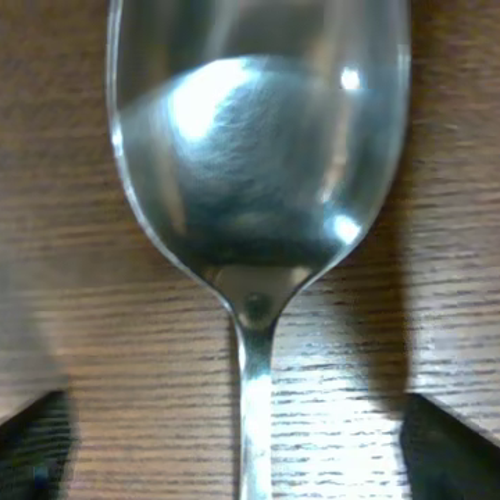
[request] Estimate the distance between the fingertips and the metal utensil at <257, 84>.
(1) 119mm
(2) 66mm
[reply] (2)
